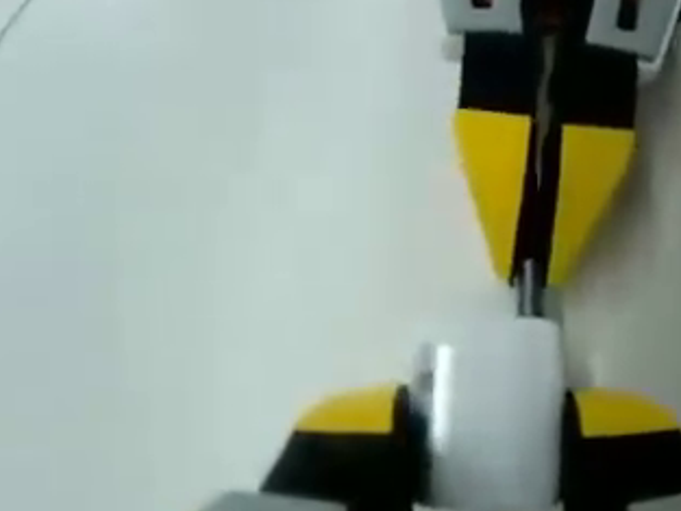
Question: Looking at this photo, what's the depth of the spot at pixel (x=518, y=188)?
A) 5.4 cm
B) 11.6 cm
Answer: B)

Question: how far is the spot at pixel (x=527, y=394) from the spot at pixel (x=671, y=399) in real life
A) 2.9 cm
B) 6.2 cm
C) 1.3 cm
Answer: B)

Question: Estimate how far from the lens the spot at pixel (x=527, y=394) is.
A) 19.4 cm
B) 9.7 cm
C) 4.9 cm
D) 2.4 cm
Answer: B)

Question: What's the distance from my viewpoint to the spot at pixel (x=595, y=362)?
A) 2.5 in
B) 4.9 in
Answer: B)

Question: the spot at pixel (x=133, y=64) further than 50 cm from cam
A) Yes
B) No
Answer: B)

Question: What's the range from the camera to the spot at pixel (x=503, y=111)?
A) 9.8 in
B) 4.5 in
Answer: B)

